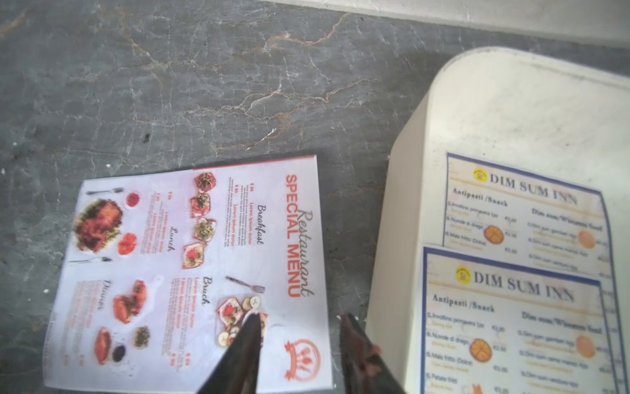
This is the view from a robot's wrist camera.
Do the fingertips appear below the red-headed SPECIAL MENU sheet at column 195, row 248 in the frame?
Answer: yes
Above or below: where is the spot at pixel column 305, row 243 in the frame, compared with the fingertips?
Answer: above
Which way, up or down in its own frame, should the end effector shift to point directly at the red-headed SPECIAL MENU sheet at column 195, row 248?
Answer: down
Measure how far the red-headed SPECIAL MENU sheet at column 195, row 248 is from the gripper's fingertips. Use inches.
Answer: approx. 4.6 inches
